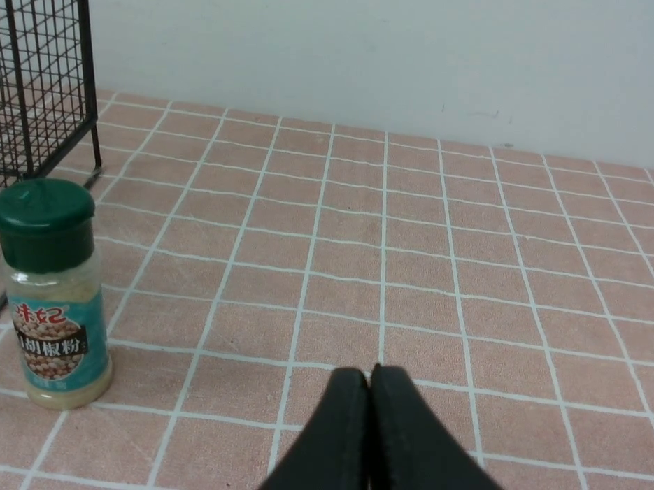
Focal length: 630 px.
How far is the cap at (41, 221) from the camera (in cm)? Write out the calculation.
Physical span ≈ 3.9 cm
Endpoints: (41, 178), (41, 272)
Span in the image = 272 - 178 = 94 px
Depth = focal length × physical span / span in the image = 630 × 3.9 / 94 = 26.1 cm
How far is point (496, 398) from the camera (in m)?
0.336
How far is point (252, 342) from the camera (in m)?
0.346
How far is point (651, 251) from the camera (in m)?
0.479
